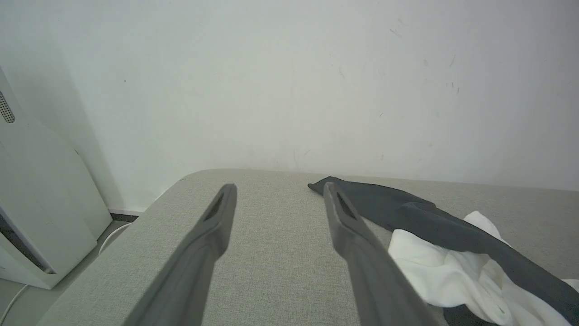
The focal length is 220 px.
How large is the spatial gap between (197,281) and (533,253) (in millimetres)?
466

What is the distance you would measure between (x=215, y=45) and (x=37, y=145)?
584mm

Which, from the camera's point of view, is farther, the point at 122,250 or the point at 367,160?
the point at 367,160

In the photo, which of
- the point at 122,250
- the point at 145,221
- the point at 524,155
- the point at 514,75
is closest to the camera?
the point at 122,250

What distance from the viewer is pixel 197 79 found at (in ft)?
2.11

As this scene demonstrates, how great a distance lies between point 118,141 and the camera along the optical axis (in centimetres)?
78.1

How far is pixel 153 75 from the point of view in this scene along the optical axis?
2.147ft

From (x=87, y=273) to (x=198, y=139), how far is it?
47.6 cm

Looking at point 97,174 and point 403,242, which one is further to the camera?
point 97,174

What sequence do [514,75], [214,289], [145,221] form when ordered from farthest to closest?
[514,75] > [145,221] > [214,289]

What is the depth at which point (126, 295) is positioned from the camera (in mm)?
281

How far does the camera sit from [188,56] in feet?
2.02

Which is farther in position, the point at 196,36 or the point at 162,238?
the point at 196,36

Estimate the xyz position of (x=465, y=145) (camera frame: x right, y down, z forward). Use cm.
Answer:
(50.3, -3.8, 61.8)

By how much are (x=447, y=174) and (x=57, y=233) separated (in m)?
1.22

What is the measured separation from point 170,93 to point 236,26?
0.938ft

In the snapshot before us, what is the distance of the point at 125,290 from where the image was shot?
0.940 feet

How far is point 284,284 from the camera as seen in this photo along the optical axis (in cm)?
28.0

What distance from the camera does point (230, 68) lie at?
616 mm

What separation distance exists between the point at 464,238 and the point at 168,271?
1.091 feet

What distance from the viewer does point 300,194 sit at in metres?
0.45

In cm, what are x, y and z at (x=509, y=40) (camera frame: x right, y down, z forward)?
(52.0, -27.9, 48.9)

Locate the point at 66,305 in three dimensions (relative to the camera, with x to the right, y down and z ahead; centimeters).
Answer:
(-29.2, 19.4, 27.7)
